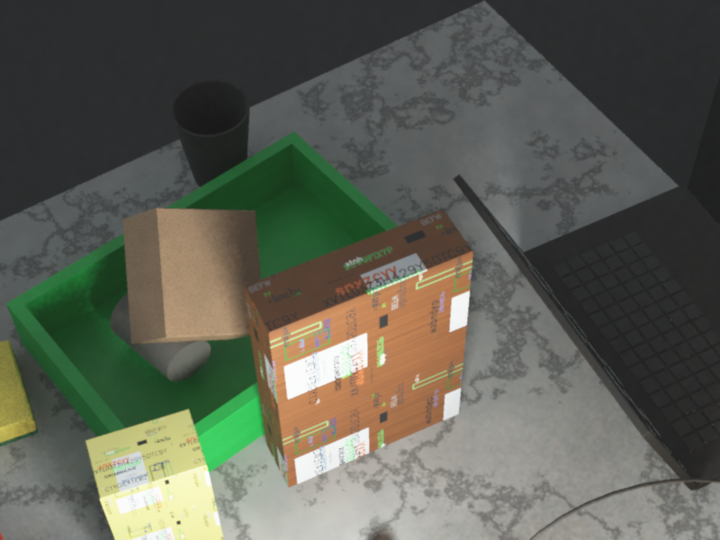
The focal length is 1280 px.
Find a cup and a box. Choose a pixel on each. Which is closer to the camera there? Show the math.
Cup: at (211, 117), depth ≈ 151.9 cm
Box: at (155, 481), depth ≈ 111.2 cm
Depths: 111.2 < 151.9
Closer to the camera: box
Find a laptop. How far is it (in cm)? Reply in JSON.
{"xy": [642, 316], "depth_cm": 139.4}
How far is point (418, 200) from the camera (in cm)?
151.5
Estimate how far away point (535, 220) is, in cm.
149.4
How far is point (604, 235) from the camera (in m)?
1.464
